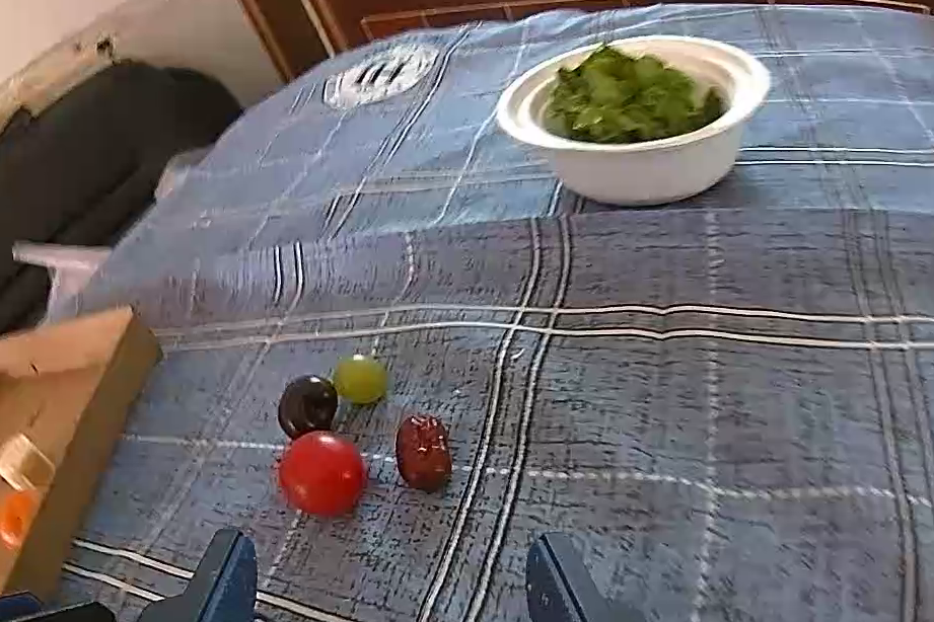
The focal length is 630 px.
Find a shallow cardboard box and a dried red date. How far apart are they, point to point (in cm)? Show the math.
Shallow cardboard box: pixel (67, 383), depth ≈ 40.2 cm
Dried red date: pixel (422, 438), depth ≈ 23.4 cm
Gap across the image ≈ 24.0 cm
Depth gap = 40.2 - 23.4 = 16.8 cm
Distance = √(gap across the image² + depth gap²) = √(24.0² + 16.8²) = 29.3 cm
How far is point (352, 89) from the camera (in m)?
0.58
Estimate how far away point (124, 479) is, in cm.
31.3
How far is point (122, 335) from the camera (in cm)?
35.0
